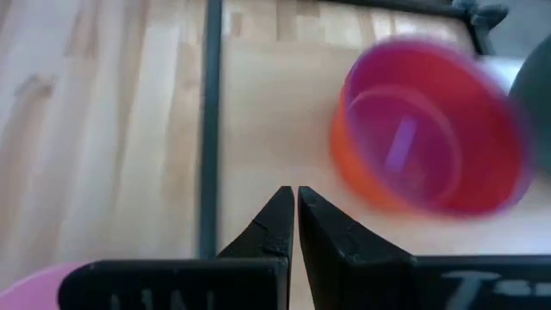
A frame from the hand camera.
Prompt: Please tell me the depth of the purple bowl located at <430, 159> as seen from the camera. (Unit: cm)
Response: 20.7

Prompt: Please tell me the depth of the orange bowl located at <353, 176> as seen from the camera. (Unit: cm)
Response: 17.5

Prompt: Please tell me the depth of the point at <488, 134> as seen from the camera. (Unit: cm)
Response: 19.2

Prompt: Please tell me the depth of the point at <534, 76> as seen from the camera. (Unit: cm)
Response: 22.5

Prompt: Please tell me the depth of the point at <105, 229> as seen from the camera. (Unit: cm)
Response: 28.8

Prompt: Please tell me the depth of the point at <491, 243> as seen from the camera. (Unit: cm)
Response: 19.8

